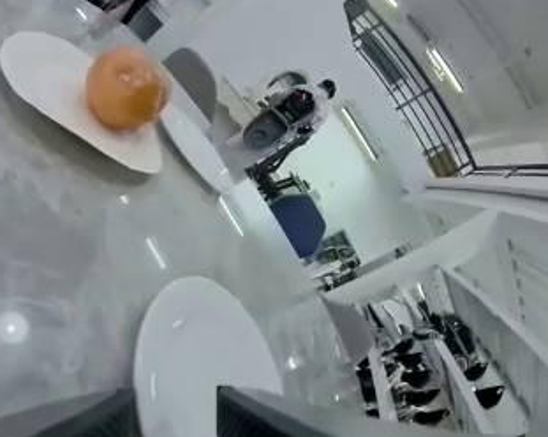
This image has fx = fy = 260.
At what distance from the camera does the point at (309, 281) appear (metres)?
0.68
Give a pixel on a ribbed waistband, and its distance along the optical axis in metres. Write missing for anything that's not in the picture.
missing
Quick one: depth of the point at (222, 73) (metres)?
3.34
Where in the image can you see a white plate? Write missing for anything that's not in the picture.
(199, 344)
